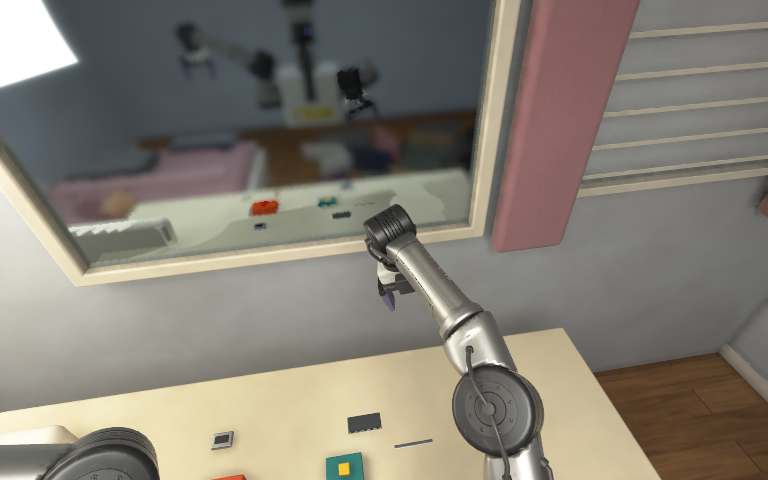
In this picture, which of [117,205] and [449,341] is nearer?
[449,341]

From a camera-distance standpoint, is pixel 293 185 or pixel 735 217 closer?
pixel 293 185

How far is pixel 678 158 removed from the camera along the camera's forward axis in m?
1.33

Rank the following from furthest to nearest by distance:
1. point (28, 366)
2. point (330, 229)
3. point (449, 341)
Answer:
point (28, 366) > point (330, 229) > point (449, 341)

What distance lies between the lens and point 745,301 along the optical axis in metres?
1.96

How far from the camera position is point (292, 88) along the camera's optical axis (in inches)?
37.37

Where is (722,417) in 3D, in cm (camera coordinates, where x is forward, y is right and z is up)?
(196.4, 174.3, -91.4)

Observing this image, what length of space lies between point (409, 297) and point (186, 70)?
108.0 centimetres

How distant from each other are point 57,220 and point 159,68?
559 millimetres

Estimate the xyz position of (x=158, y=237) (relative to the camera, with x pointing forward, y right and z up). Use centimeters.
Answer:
(115.4, -68.2, 0.8)

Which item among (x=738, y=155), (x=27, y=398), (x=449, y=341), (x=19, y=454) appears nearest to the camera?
(x=19, y=454)

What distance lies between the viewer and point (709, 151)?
1.33m

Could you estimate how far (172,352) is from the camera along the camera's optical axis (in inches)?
61.03

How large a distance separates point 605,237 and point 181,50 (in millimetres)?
1546

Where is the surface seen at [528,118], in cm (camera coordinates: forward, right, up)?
(104.0, 39.4, 33.1)

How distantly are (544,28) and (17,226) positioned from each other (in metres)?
1.54

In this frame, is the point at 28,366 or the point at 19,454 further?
the point at 28,366

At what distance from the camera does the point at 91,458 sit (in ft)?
1.14

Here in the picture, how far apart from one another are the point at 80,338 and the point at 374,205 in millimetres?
1224

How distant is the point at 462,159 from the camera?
3.759ft

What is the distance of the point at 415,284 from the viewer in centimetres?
58.6

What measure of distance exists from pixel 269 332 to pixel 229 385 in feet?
1.42

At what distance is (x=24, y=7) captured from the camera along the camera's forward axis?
0.78 m
